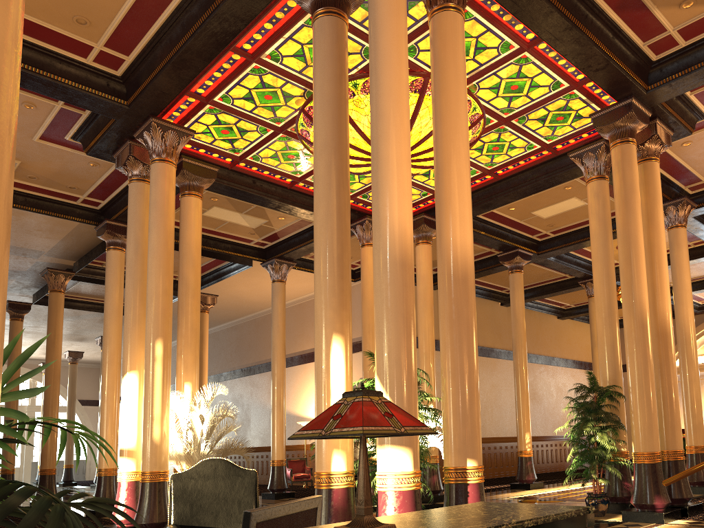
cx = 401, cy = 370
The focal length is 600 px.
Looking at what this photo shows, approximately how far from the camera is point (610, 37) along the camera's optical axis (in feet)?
24.6

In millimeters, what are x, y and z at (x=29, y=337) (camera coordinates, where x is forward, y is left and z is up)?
(25328, 15664, 1381)

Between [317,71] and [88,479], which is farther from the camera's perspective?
[88,479]

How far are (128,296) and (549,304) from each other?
1643cm

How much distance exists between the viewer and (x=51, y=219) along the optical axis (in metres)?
13.0

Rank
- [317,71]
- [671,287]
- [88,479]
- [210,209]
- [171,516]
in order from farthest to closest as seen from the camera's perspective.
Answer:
1. [88,479]
2. [671,287]
3. [210,209]
4. [317,71]
5. [171,516]

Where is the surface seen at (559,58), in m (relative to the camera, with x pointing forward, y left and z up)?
(7.97, -2.09, 4.17)

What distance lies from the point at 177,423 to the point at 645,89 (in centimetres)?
839

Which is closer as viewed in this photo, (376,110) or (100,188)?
(376,110)

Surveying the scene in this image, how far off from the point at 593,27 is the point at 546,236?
7.84 m

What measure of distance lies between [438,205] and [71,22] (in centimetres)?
513

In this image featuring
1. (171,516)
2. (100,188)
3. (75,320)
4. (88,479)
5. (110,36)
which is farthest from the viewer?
(88,479)

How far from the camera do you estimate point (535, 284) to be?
1940 cm

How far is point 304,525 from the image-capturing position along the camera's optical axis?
2495 mm

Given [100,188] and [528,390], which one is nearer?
[100,188]

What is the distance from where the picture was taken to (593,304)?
58.3ft

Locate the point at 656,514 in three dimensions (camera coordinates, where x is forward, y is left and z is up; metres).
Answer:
(7.78, -3.37, -1.88)

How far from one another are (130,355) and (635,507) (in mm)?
7666

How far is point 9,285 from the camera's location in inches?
698

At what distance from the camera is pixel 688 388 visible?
11.8 m

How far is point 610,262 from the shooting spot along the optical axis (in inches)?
378

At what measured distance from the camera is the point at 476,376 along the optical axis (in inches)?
215

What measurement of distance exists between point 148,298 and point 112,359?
422 cm
